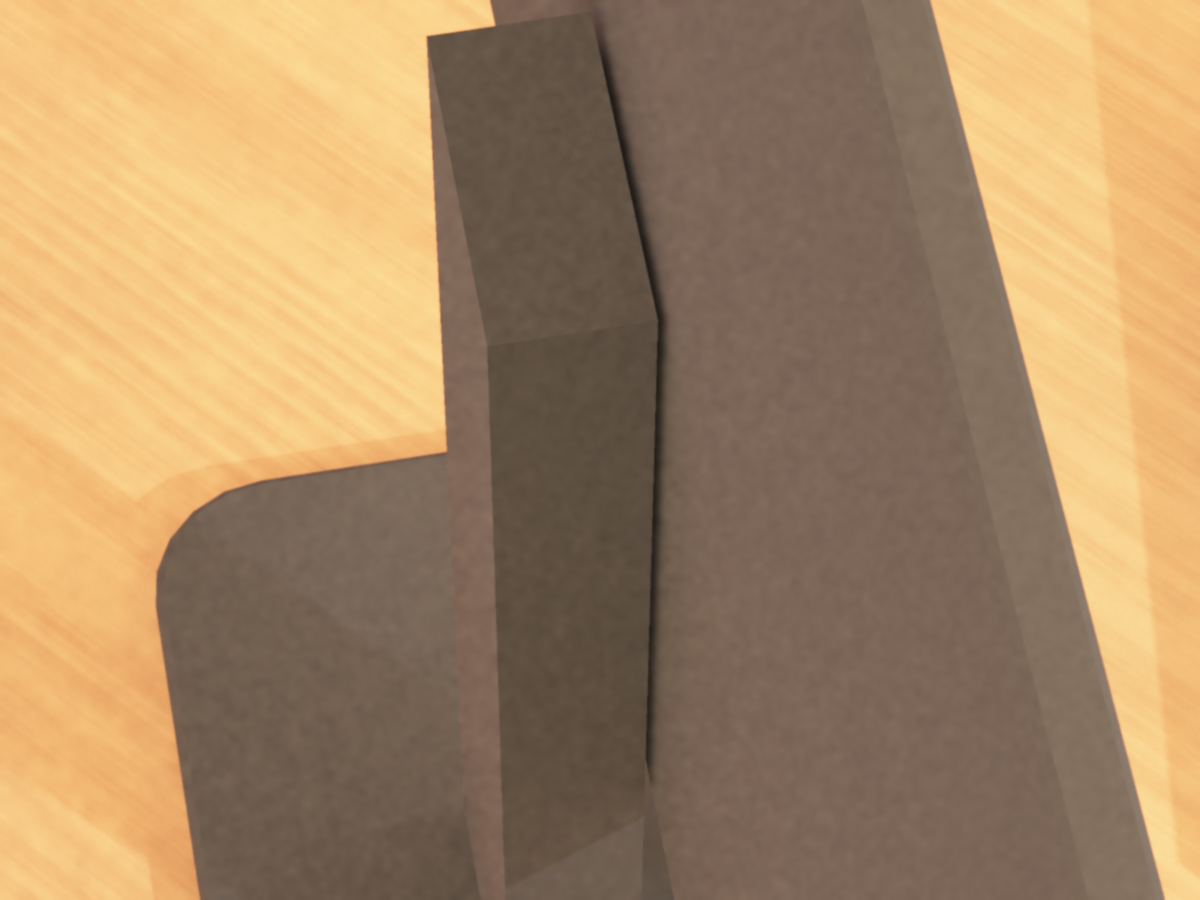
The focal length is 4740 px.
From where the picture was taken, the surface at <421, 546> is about 97.3 cm away.
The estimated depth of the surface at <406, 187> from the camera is 102.8 cm.
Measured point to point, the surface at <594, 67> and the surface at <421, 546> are 28.0 cm apart.
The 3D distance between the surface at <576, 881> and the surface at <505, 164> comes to 19.3 cm.
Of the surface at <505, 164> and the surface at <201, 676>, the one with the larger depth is the surface at <201, 676>.
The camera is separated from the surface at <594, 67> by 70.6 cm.
